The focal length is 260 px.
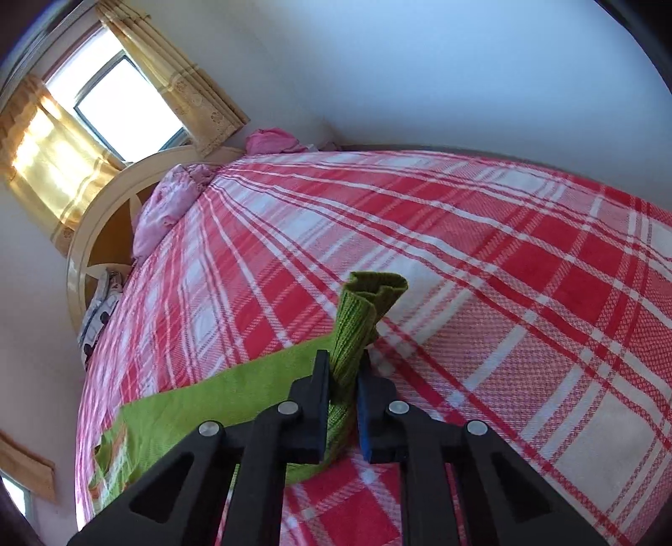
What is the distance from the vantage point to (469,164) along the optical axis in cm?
23.2

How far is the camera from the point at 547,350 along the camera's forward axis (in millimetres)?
93

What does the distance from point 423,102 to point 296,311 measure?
3.763 ft

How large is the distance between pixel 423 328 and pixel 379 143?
1.54m

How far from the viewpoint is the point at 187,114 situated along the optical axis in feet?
3.43

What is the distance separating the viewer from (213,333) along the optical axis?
26.4 cm

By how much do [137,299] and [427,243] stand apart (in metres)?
0.86

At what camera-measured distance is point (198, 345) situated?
0.27 m

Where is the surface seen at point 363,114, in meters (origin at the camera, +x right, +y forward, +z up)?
(0.142, 1.245, 1.011)

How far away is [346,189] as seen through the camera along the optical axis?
30.9 centimetres

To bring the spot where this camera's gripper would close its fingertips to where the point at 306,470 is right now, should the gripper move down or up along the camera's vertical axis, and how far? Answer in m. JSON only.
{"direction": "down", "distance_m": 0.061}

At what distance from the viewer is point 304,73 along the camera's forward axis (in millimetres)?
1188

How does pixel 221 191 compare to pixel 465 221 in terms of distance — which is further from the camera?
pixel 221 191

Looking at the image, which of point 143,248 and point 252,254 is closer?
point 252,254

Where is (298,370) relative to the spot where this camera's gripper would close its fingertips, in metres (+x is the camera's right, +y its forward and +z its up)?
(-0.028, 0.033, -0.017)

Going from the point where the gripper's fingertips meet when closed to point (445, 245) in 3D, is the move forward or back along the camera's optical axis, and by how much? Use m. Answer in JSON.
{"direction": "forward", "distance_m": 0.042}

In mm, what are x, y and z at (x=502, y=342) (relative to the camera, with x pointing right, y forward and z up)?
(83, 110, -27)

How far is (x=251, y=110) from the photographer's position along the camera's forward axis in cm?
132.7

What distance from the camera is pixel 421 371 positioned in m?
0.12

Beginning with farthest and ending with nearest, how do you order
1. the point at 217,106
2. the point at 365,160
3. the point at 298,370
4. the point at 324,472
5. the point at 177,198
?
1. the point at 217,106
2. the point at 177,198
3. the point at 365,160
4. the point at 298,370
5. the point at 324,472

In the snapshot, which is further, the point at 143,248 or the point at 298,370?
the point at 143,248

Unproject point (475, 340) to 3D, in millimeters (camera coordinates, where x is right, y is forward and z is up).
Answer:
(71, 119, -27)

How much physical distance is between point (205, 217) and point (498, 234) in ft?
2.30

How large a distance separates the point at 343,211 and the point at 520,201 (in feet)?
0.59

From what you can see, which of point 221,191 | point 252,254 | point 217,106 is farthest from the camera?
point 217,106

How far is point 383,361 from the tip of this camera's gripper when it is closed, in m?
0.03

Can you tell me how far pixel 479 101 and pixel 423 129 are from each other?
0.40 m
